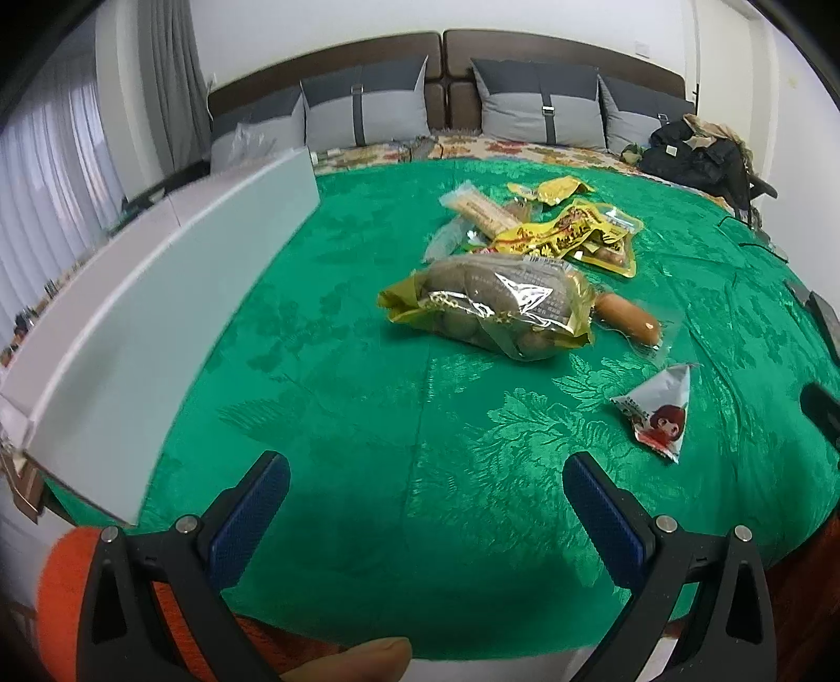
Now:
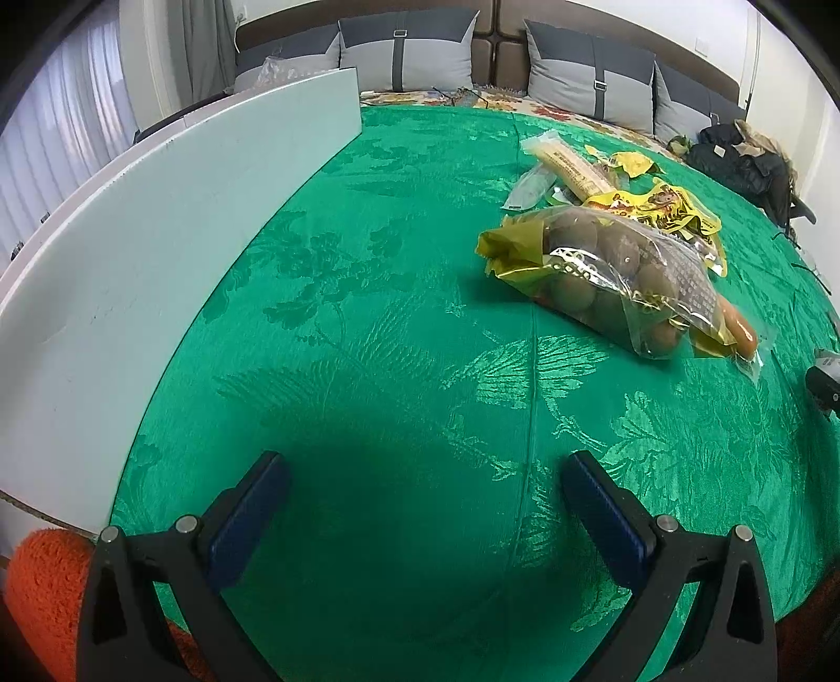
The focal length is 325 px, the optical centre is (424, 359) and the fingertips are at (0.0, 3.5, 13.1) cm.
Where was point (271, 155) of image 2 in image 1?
[244, 241]
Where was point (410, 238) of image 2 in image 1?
[348, 298]
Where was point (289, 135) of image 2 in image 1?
[257, 222]
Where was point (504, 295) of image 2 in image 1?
[411, 332]
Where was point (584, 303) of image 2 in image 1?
[469, 329]
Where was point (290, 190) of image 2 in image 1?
[263, 267]
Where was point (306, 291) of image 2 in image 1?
[275, 346]
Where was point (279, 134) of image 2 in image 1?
[249, 223]
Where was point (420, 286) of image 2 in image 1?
[352, 335]
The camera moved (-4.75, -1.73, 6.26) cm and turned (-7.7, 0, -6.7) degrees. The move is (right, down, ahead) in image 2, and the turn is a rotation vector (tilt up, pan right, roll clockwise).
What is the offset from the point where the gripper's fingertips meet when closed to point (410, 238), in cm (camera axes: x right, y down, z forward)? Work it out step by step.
Match in image 1: (348, 298)
Lens distortion: small
Corrected for the turn = (348, 298) rotated by (7.7, 0, 6.7) degrees = (356, 242)
Disparity in x = 356 - 410 = -54 px
Pixels from centre = 356 - 424 = -68 px
Depth = (focal length * move right - pixels from centre * move ahead) / disparity = (325 * (-4.75) - (-68) * 6.26) / (-54) = (-1543.75 - (-425.68)) / (-54) = -1118.07 / (-54) = 20.7 cm
Right of the camera ~ -0.9 cm
Down from the camera ~ -8.1 cm
Offset = (right, down, depth) - fingertips = (-0.9, -8.1, 20.7) - (0.0, 3.5, 13.1) = (-0.9, -11.6, 7.6) cm
If I closed now, would that point be between the fingertips? no
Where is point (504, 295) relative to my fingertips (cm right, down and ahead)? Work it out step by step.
Match in image 1: (411, 332)
Lens distortion: small
Corrected for the turn = (411, 332) rotated by (7.7, 0, 6.7) degrees = (417, 286)
Disparity in x = 417 - 504 = -87 px
Pixels from centre = 417 - 424 = -7 px
Depth = (focal length * move right - pixels from centre * move ahead) / disparity = (325 * (-4.75) - (-7) * 6.26) / (-87) = (-1543.75 - (-43.82)) / (-87) = -1499.93 / (-87) = 17.2 cm
Right of the camera ~ 4.4 cm
Down from the camera ~ -3.5 cm
Offset = (right, down, depth) - fingertips = (4.4, -3.5, 17.2) - (0.0, 3.5, 13.1) = (4.4, -7.0, 4.1) cm
If I closed now, would that point be between the fingertips? no
